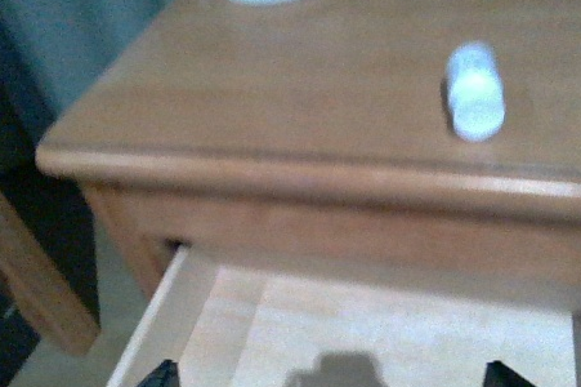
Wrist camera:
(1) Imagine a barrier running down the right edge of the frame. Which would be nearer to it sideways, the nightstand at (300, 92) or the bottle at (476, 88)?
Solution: The bottle
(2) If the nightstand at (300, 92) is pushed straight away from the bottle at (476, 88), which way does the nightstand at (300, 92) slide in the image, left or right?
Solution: Left
